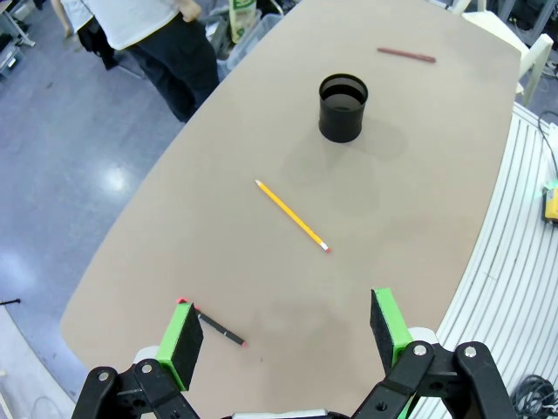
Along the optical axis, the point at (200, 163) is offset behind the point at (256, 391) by 13.6 centimetres.
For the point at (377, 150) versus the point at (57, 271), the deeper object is the point at (57, 271).
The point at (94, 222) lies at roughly 169.0 centimetres from the camera.
